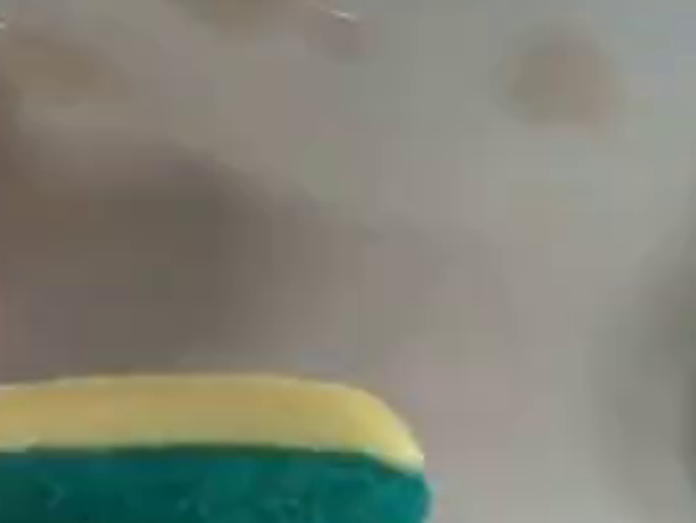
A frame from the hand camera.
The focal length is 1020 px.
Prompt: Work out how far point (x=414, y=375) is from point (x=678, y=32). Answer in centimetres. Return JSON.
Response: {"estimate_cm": 10.7}

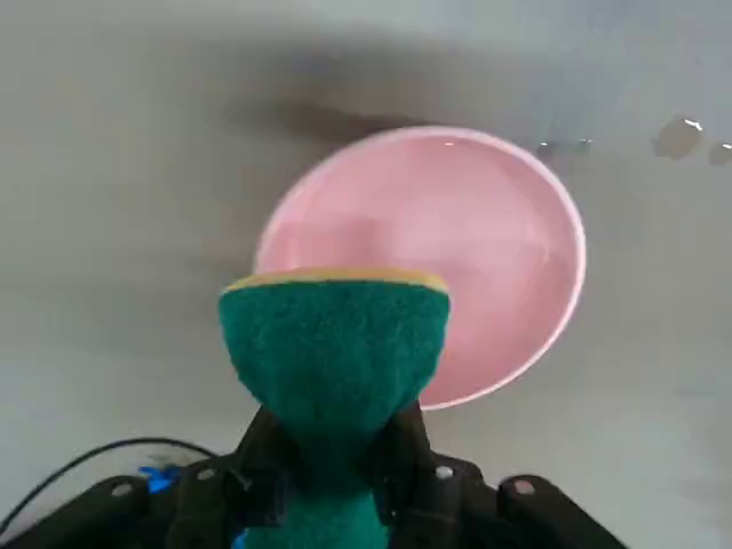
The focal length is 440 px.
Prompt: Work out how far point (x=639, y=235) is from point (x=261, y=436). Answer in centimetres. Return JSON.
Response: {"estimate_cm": 21.5}

